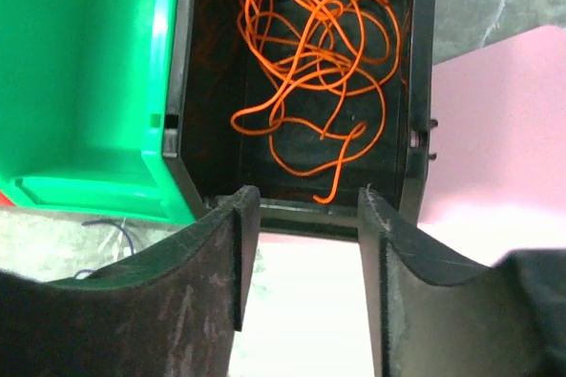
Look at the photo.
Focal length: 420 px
Q1. Is the green bin at column 59, row 90's pixel x-coordinate greater than half the image width?
A1. No.

Q2. Stitching this image onto the left end of a panorama, would the green bin at column 59, row 90 sit nearer the stitch line than the far edge?
A2. No.

